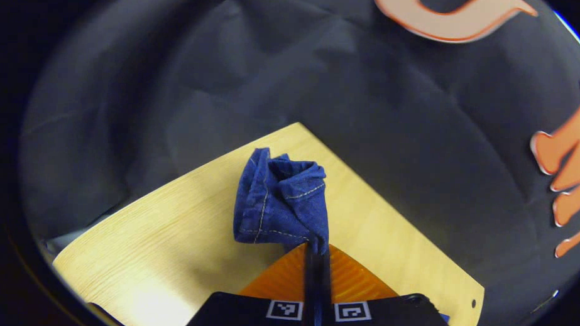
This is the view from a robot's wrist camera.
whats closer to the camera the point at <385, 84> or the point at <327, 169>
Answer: the point at <385, 84>
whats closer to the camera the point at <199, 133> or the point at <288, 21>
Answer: the point at <288, 21>
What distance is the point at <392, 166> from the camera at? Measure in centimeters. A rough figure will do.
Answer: 46 centimetres
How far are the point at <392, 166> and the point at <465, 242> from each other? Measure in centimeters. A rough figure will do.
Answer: 41 centimetres
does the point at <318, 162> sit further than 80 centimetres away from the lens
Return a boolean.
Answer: false
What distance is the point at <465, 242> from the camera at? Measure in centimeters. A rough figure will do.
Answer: 40 centimetres
